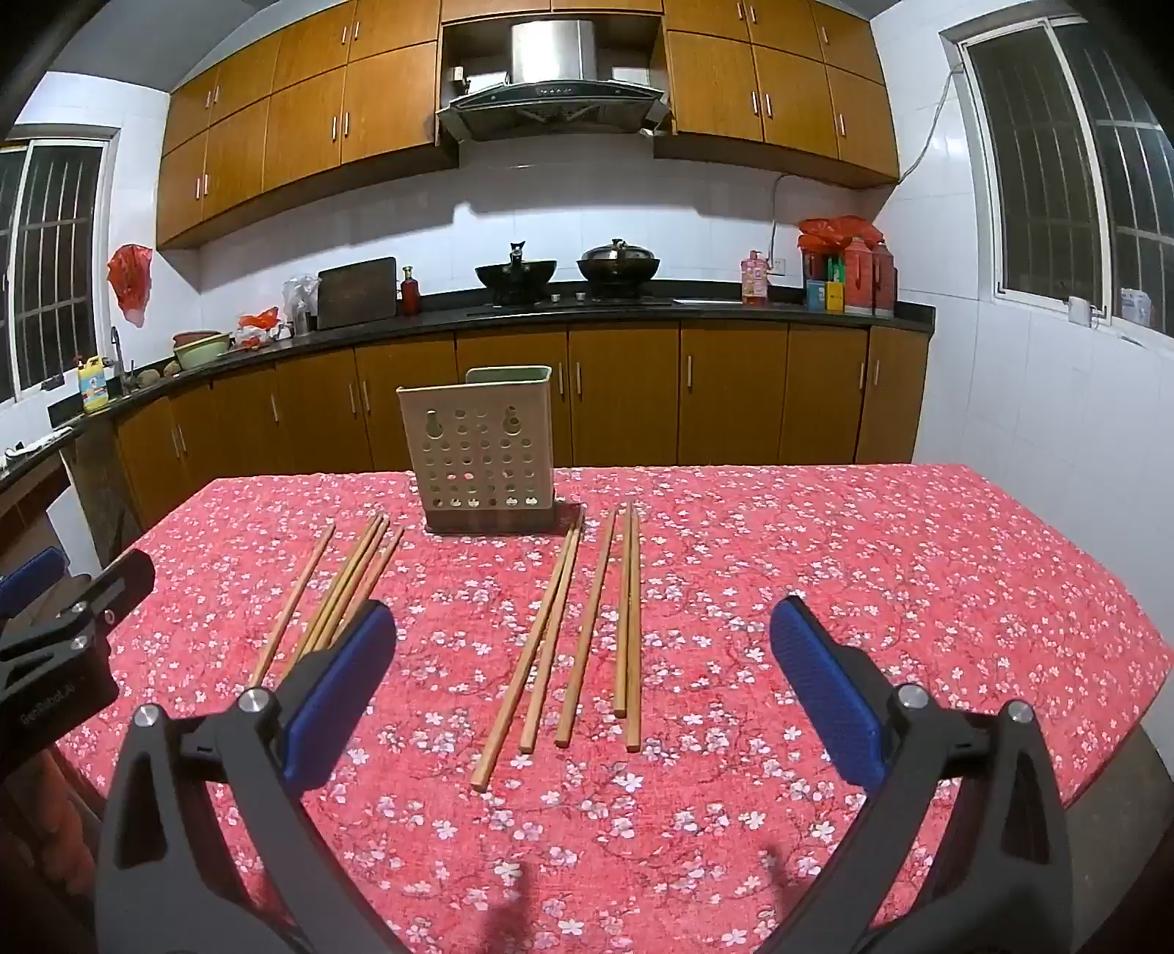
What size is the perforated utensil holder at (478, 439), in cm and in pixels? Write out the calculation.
Real size ≈ 15.6 cm
Edges: (474, 368), (480, 532)
Size in the image = √((480 − 474)² + (532 − 368)²) = 164 px
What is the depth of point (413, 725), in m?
0.217
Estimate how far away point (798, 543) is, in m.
0.384
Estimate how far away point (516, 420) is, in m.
0.375
